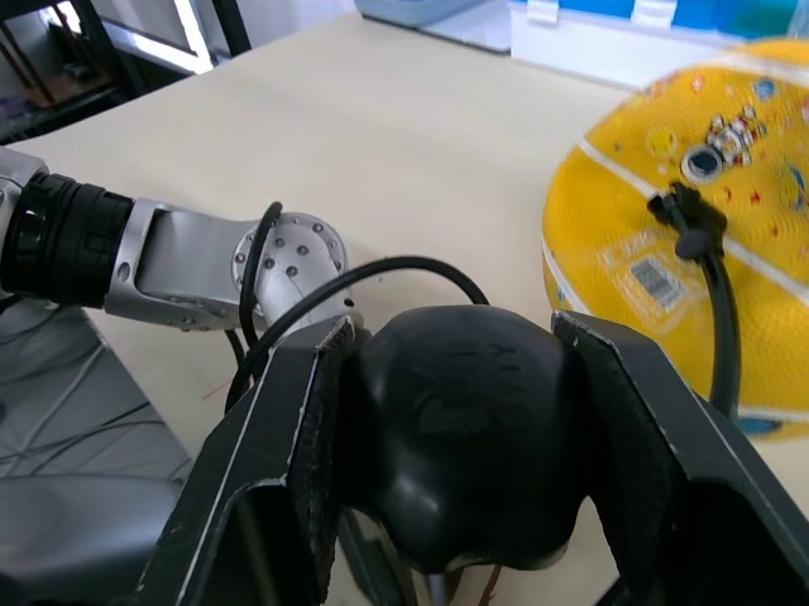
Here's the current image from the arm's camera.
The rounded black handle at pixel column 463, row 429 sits 7.1cm from the camera.
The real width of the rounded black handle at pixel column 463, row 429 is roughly 3.7cm.
